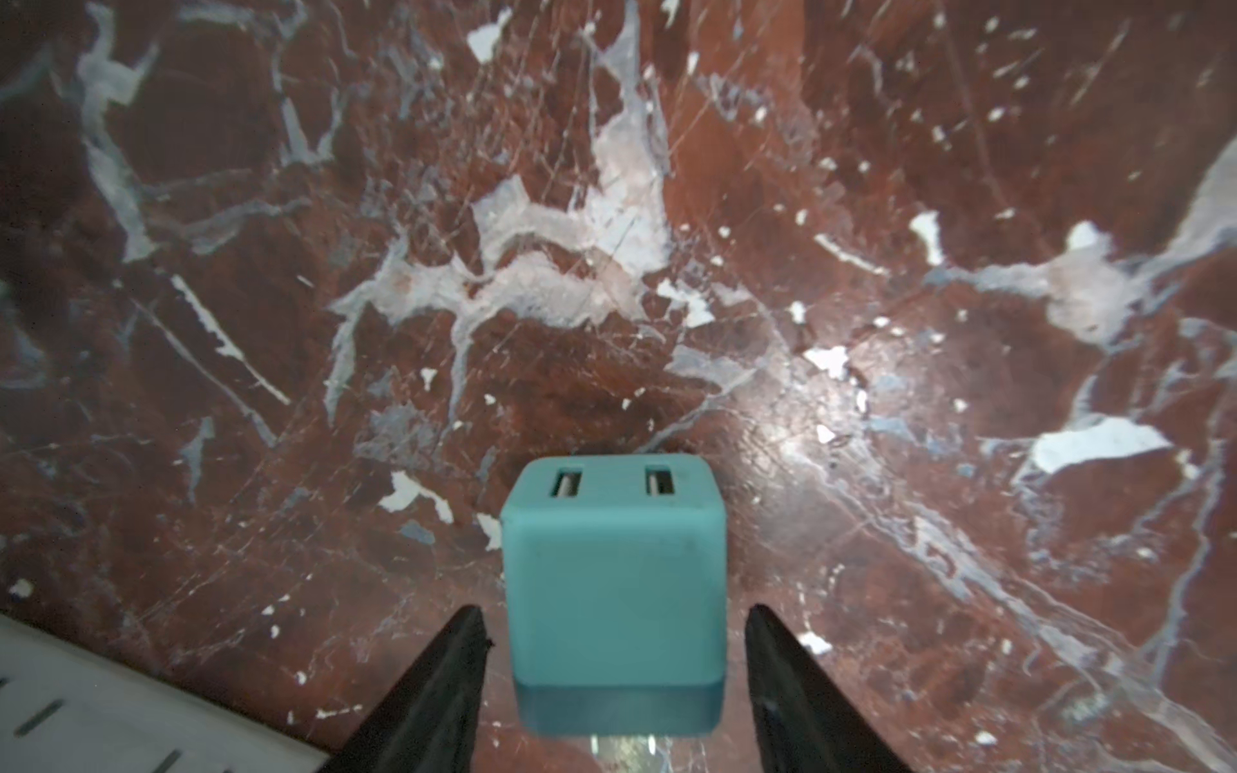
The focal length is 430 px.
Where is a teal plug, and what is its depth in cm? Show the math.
Location: (612, 524)
Opposite edges: (507, 597), (725, 593)
Size in pixels = √((725 − 507)² + (597 − 593)²) = 218 px
True size ≈ 3.8 cm
Distance = focal length × true size ÷ size in pixels = 430 × 3.8 ÷ 218 = 7.5 cm
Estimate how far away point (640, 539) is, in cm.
7.3
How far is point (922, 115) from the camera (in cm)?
7.9
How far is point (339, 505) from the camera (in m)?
0.103
